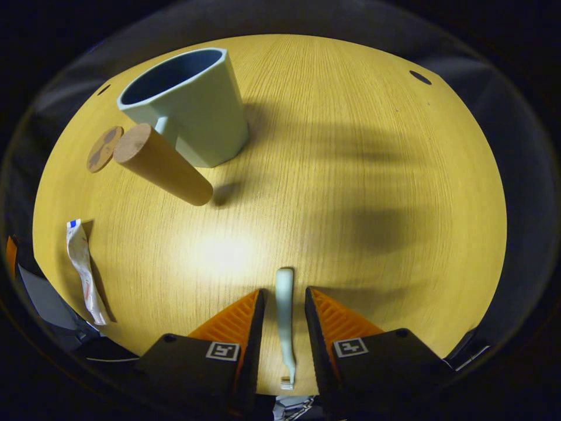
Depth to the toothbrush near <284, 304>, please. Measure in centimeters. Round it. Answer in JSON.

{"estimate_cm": 13}

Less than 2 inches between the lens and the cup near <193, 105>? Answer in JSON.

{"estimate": false}

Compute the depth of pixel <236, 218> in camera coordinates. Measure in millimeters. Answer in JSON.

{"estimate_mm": 150}

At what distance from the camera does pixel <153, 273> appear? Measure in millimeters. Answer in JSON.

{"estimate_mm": 143}

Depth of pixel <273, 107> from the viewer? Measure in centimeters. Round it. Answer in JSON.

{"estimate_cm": 17}

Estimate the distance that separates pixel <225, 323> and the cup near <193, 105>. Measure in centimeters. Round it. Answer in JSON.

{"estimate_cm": 14}

